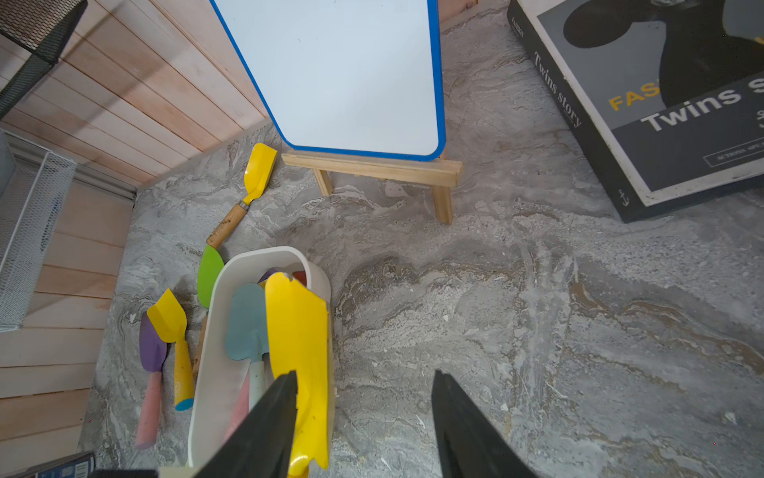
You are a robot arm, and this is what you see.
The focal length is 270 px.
Does the white storage box seen at x=248, y=258 sit on the left-hand side of the gripper in this picture? True or false?
True.

How far does the hand have to reach forward to get level with the white storage box seen at x=248, y=258 in m?
About 0.242 meters.

